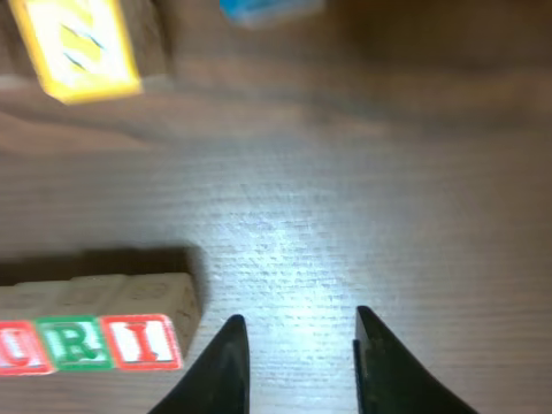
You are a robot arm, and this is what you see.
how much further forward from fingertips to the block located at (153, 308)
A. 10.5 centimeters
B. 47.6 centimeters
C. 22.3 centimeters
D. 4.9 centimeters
D
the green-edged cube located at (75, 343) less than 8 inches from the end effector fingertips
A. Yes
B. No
A
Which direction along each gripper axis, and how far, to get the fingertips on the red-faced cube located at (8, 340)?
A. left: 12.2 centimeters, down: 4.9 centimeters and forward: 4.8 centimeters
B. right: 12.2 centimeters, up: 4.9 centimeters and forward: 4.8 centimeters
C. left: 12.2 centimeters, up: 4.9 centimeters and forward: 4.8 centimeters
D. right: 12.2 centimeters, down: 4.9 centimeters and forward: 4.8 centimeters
A
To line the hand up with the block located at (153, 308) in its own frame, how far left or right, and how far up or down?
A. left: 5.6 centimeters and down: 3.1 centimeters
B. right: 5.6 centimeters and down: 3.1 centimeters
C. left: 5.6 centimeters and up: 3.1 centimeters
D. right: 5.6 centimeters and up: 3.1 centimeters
A
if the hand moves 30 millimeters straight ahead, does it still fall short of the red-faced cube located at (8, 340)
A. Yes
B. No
A
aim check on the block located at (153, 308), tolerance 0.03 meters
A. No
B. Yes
A
